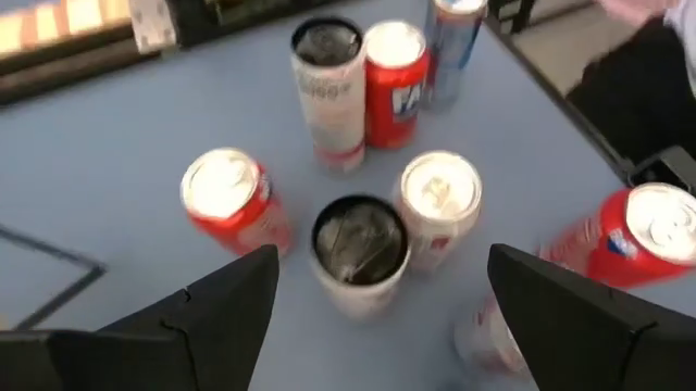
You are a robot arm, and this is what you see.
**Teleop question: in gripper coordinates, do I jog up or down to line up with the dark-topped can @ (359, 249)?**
down

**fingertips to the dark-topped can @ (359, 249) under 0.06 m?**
no

